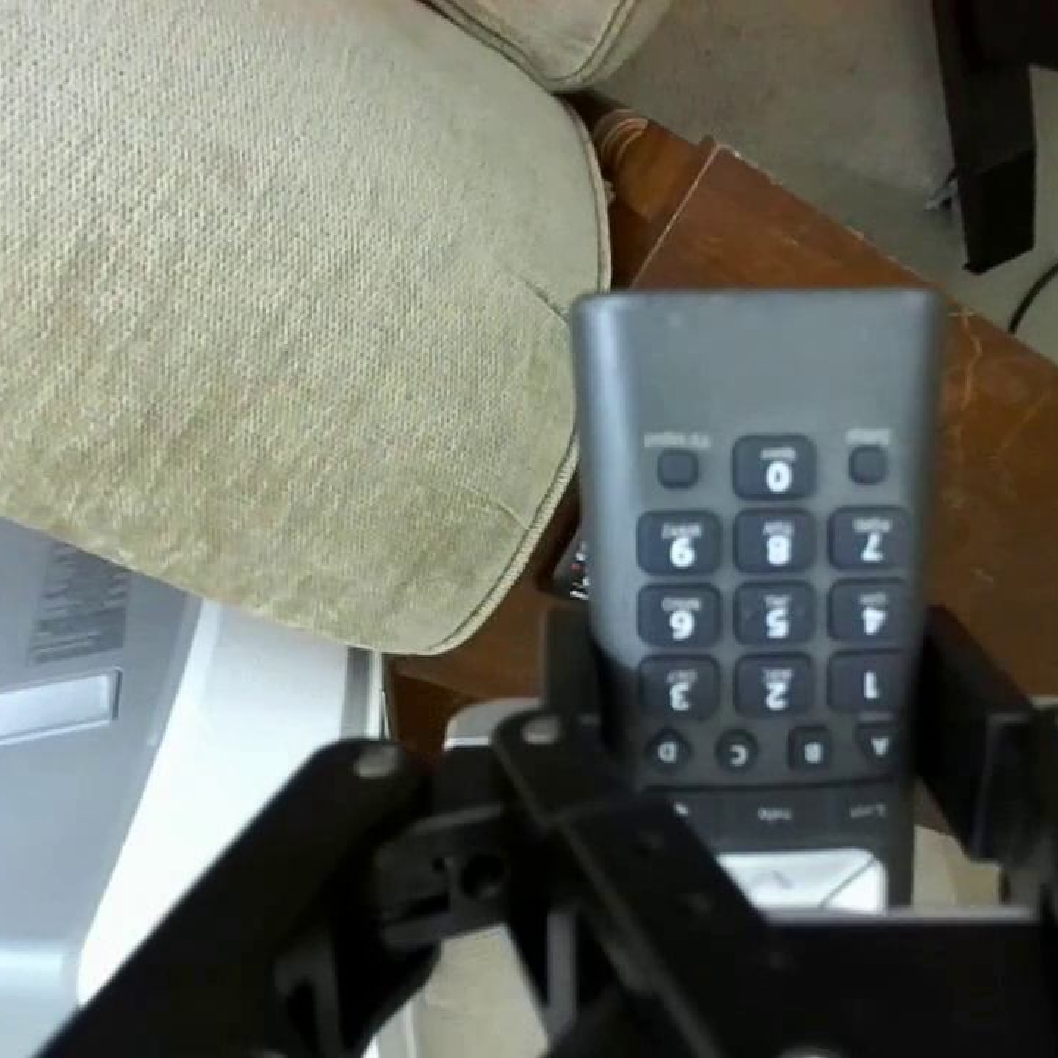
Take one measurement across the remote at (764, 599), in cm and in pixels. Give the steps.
Physical span ~ 4.6 cm
Opposite edges: (588, 599), (923, 599)
Span in pixels = 923 - 588 = 335 px
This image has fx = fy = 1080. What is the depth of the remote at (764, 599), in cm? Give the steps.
Distance from the camera = focal length * physical span / span in pixels = 1080 * 4.6 / 335 = 14.8 cm
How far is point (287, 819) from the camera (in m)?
0.107
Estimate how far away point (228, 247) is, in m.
0.439
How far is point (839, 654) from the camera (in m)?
0.148
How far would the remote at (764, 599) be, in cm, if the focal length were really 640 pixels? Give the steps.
Distance from the camera = focal length * physical span / span in pixels = 640 * 4.6 / 335 = 8.8 cm
